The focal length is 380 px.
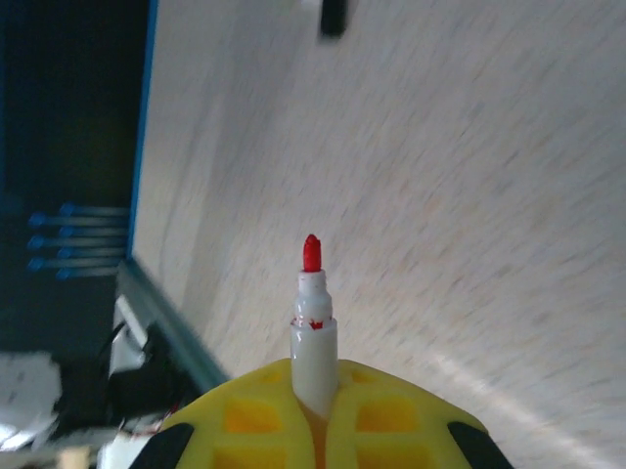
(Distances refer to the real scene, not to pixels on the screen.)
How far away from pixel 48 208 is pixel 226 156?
408mm

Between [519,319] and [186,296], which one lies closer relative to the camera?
[519,319]

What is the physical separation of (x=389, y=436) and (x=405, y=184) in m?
0.16

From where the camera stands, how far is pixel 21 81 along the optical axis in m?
0.53

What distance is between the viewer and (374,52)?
225 millimetres

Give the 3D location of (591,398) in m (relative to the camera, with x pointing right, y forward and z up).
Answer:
(0.103, 0.141, -0.060)

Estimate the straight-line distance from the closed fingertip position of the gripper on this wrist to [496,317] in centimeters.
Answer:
10.9

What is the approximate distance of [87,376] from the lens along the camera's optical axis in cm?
38.0

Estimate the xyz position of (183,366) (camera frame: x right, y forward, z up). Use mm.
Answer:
(-152, 443, -149)

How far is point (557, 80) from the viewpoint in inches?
5.91

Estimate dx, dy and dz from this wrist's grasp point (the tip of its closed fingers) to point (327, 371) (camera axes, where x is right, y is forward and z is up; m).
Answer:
(0.001, -0.021, 0.010)

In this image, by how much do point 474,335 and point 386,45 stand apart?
164 millimetres

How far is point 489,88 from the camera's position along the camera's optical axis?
0.562 feet

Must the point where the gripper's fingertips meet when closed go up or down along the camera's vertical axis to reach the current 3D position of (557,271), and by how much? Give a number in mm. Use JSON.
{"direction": "up", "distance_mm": 22}

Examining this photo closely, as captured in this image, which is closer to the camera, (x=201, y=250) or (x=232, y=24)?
(x=232, y=24)

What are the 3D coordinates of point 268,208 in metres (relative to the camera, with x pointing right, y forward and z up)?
(-0.037, 0.312, 0.024)

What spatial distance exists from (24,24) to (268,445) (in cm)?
68.5

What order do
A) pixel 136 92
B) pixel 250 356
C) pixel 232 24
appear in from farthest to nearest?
pixel 136 92
pixel 232 24
pixel 250 356

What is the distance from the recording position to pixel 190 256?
43.8 cm

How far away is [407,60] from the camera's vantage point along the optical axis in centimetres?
20.6

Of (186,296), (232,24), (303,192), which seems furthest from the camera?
(186,296)

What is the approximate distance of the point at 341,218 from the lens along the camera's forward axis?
9.64 inches

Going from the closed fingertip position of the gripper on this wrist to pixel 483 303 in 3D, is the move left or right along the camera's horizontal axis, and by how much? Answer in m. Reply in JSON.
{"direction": "right", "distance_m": 0.076}

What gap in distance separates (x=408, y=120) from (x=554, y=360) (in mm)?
132

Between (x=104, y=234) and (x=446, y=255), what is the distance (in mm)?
641

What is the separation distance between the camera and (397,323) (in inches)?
8.29

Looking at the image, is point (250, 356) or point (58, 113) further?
point (58, 113)
